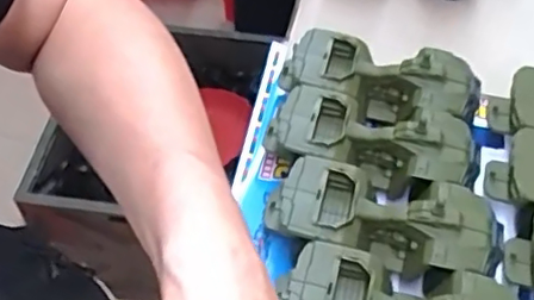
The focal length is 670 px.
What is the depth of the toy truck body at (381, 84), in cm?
68.2
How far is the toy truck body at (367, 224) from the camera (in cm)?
57.3
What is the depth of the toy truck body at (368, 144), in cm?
62.8
